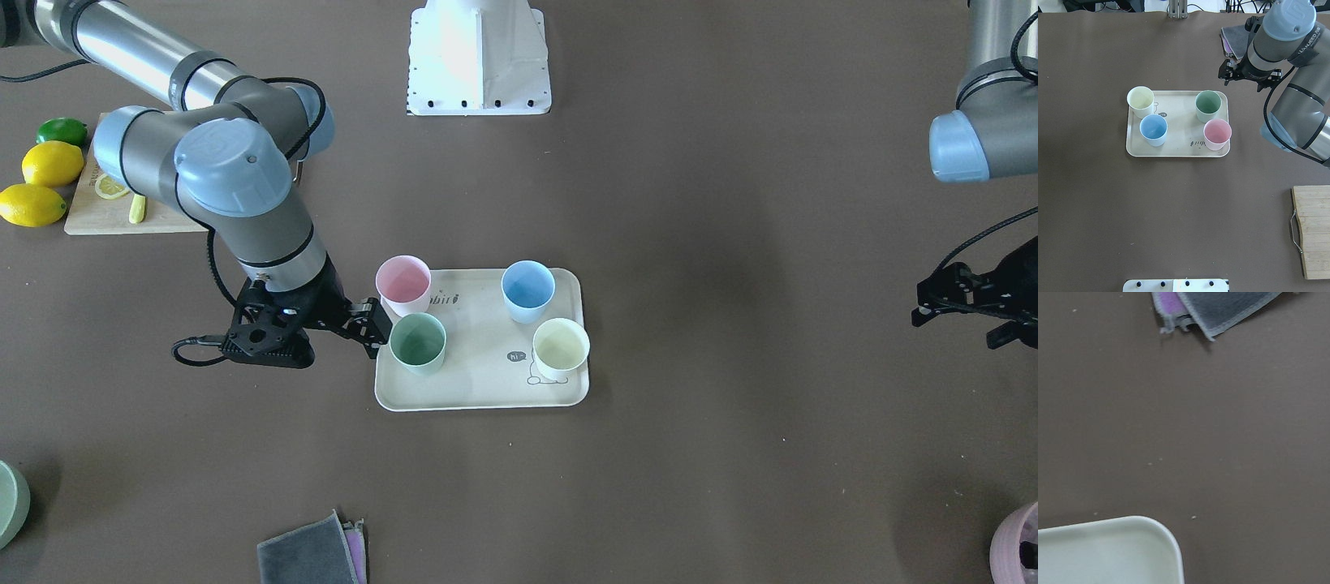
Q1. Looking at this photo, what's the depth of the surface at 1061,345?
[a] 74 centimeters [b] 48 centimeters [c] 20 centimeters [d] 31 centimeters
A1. d

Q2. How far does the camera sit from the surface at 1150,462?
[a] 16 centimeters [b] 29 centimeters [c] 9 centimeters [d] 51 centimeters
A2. b

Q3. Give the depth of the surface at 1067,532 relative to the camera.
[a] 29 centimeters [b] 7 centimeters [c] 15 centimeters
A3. a

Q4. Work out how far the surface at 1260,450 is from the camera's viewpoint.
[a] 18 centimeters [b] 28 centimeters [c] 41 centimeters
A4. b

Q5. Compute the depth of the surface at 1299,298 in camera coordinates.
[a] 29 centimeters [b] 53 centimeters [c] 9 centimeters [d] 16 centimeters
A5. a

